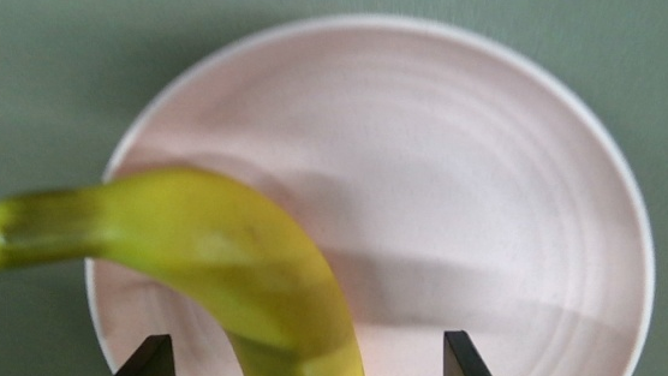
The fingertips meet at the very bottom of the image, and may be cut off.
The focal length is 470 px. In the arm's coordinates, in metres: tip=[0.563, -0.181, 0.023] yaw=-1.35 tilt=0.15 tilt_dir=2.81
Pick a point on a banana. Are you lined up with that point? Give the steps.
Banana: at (184, 226)
Spot straight below the gripper: (309, 362)
Offset right in the image ~ -0.039 m
Offset up in the image ~ 0.052 m
Image right, in the arm's axes = (cos(yaw), sin(yaw)) = (cos(-1.35), sin(-1.35)) = (0.219, -0.976)
Image up, in the arm's axes = (-sin(yaw), cos(yaw)) = (0.976, 0.219)
Move = offset right * image right + offset up * image up = -0.039 * (0.219, -0.976) + 0.052 * (0.976, 0.219) = (0.042, 0.049) m
Goal = tip + move = (0.563, -0.181) + (0.042, 0.049) = (0.605, -0.132) m
Length of the move = sqrt(0.042**2 + 0.049**2) = 0.065 m
Lined up (within 0.02 m)? 0.065 >= 0.02, so no
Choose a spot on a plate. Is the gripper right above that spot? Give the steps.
Plate: at (466, 200)
Spot straight below the gripper: (309, 362)
Offset right in the image ~ 0.056 m
Offset up in the image ~ 0.053 m
Image right, in the arm's axes = (cos(yaw), sin(yaw)) = (cos(-1.35), sin(-1.35)) = (0.219, -0.976)
Image up, in the arm's axes = (-sin(yaw), cos(yaw)) = (0.976, 0.219)
Move = offset right * image right + offset up * image up = 0.056 * (0.219, -0.976) + 0.053 * (0.976, 0.219) = (0.064, -0.043) m
Goal = tip + move = (0.563, -0.181) + (0.064, -0.043) = (0.627, -0.224) m
Length of the move = sqrt(0.064**2 + (-0.043)**2) = 0.077 m
Lined up (within 0.02 m)? 0.077 >= 0.02, so no
